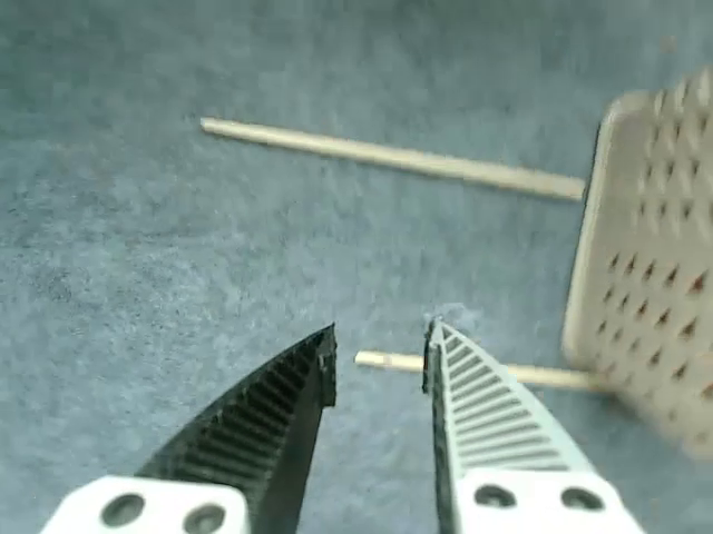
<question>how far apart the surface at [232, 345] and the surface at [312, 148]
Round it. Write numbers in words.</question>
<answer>Eleven centimetres</answer>
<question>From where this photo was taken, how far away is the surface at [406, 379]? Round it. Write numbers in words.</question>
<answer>Twenty-seven centimetres</answer>
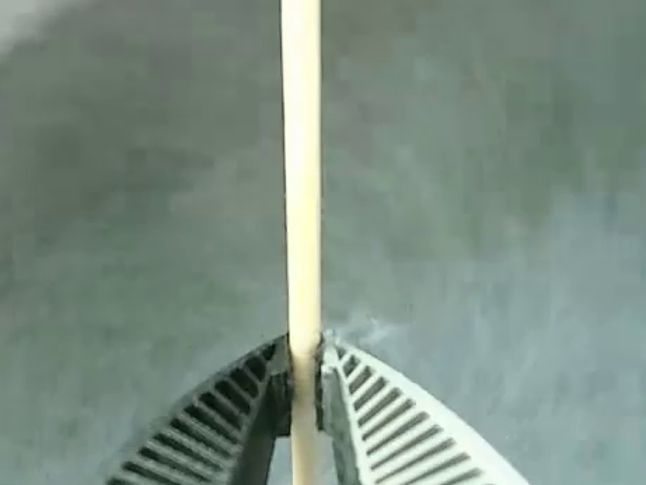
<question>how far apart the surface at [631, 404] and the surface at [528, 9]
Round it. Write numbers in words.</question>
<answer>Fifteen centimetres</answer>
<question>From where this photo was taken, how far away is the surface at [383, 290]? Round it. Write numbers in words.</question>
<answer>Twenty-six centimetres</answer>
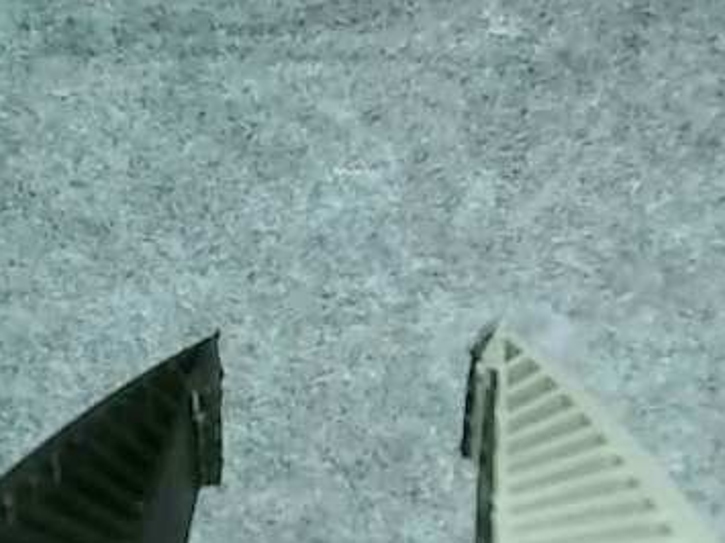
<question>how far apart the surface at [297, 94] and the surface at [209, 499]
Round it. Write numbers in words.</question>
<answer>Nine centimetres</answer>
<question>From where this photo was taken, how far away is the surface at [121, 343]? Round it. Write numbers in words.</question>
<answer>Twenty centimetres</answer>
